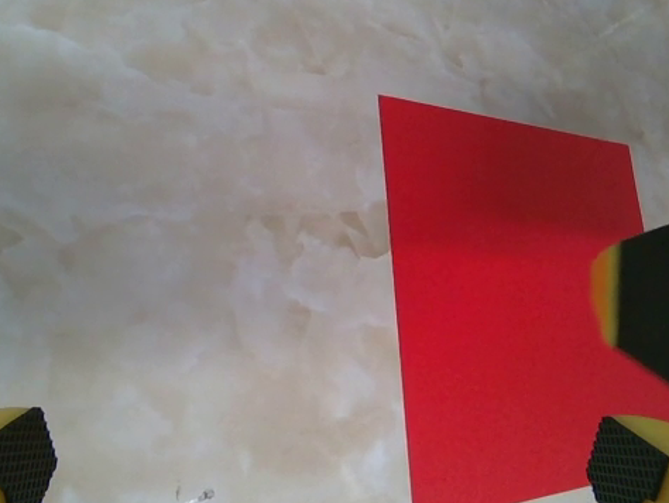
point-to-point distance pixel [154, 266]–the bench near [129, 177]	3 cm
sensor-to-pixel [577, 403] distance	29 cm
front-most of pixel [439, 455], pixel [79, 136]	Pixel [79, 136]
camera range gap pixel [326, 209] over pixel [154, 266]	4 cm
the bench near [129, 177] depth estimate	20 cm
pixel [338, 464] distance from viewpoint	22 cm
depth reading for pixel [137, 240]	20 cm
